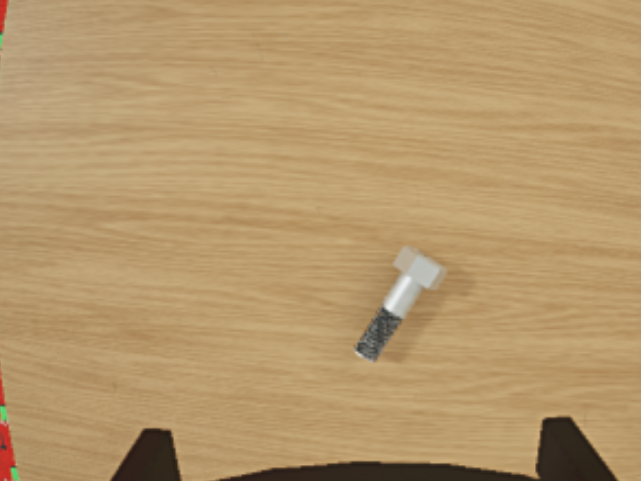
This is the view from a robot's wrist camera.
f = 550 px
point [617, 73] range from camera - 290 millimeters
the bolt at [400, 299] camera distance - 294 millimeters
point [36, 269] distance to camera - 327 millimeters
point [484, 141] depth value - 301 millimeters
estimated 3D distance, point [549, 348] to point [310, 361] - 148 millimeters
point [488, 88] distance from the bolt at [400, 299] - 131 millimeters
